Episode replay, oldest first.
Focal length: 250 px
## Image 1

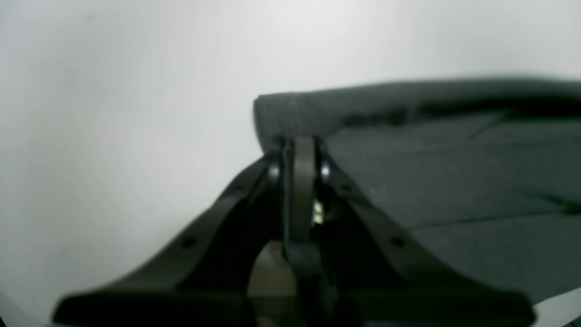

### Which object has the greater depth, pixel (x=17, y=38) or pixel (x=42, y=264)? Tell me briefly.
Pixel (x=42, y=264) is deeper.

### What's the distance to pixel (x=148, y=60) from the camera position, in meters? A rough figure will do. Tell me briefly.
0.12 meters from the camera.

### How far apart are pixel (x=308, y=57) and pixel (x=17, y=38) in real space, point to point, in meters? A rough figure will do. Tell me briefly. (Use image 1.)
Just about 0.14 meters.

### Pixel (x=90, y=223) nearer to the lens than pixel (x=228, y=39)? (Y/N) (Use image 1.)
N

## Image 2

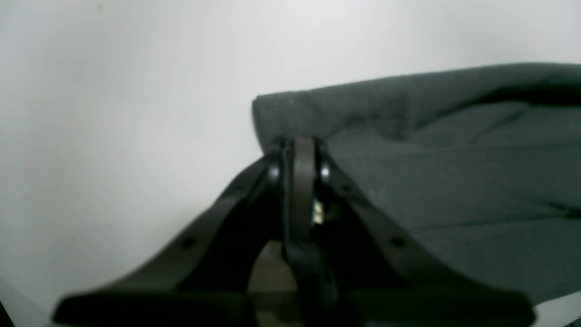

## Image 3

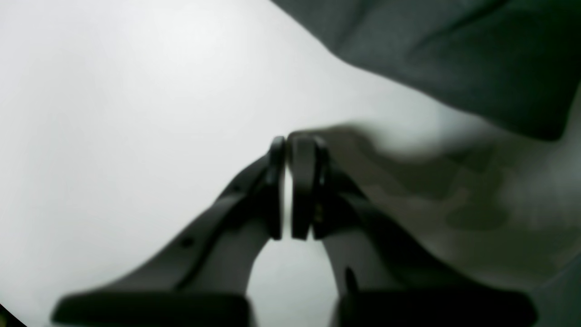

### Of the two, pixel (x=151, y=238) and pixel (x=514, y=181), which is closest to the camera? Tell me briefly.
Pretty sure it's pixel (x=514, y=181).

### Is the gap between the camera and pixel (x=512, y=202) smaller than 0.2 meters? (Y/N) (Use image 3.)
Y

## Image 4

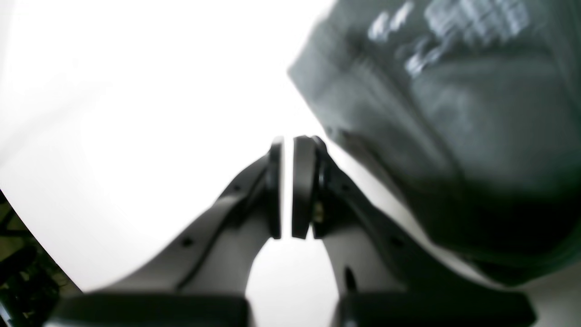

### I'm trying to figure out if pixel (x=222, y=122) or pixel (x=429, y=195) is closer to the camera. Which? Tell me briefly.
It looks like pixel (x=429, y=195) is nearer.

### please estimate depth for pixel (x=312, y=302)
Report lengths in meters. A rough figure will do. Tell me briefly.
The depth is 0.20 meters.

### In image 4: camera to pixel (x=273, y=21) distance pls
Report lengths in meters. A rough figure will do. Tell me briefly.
Roughly 0.15 meters.

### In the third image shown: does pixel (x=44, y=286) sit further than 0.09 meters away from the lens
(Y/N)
Y

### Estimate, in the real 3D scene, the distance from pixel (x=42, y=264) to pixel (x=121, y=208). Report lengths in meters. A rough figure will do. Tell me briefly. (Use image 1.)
I'd say 0.07 meters.

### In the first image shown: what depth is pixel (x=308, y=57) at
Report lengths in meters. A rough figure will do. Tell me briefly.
It's roughly 0.13 meters from the lens.

